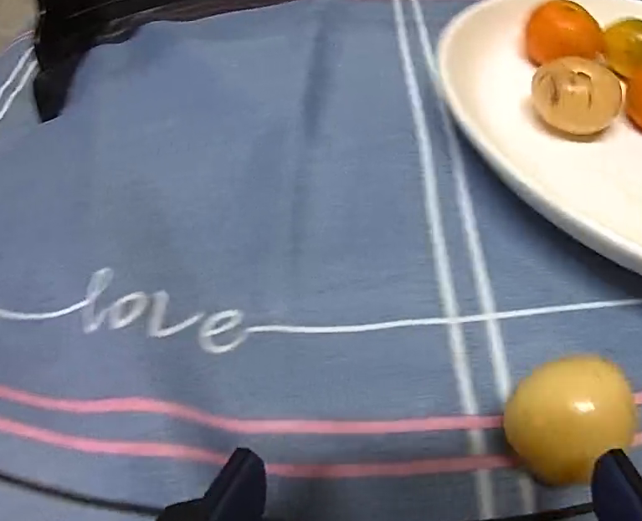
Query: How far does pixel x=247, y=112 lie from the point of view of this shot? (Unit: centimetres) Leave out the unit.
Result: 25.7
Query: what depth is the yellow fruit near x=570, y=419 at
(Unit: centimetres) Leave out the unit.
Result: 12.0
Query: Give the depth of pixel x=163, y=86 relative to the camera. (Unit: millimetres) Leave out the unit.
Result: 289
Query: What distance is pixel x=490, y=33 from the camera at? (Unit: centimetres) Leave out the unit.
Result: 25.3
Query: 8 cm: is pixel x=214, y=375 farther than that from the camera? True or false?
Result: True.
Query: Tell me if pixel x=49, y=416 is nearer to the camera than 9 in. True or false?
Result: True.
